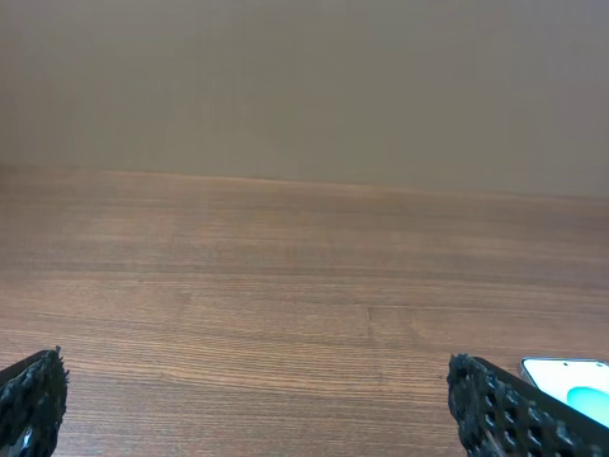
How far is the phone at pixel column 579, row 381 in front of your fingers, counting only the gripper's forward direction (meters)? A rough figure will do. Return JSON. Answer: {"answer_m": 0.15}
